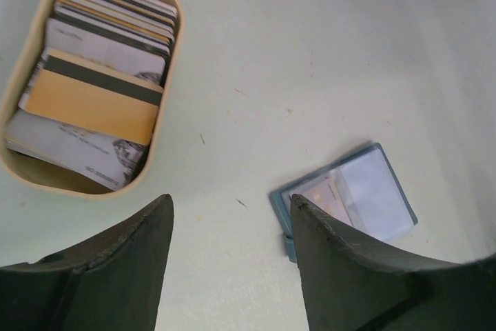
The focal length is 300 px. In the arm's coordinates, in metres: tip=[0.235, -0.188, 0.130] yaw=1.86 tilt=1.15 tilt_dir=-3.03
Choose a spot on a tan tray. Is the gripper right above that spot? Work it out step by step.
Tan tray: pixel (40, 175)
Where the gripper would land: (184, 217)
Gap right in the picture ≈ -0.108 m
Gap up in the picture ≈ 0.026 m
Picture right, in the arm's axes = (cos(yaw), sin(yaw)) = (cos(1.86), sin(1.86)) = (-0.285, 0.958)
Picture up, in the arm's axes = (-sin(yaw), cos(yaw)) = (-0.958, -0.285)
Move = gap right · picture right + gap up · picture up = -0.108 · (-0.285, 0.958) + 0.026 · (-0.958, -0.285) = (0.006, -0.111) m
Goal = tip + move = (0.235, -0.188) + (0.006, -0.111) = (0.241, -0.299) m
Distance to move = √(0.006² + (-0.111)²) = 0.111 m
Lined up (within 0.02 m)? 0.111 ≥ 0.02, so no
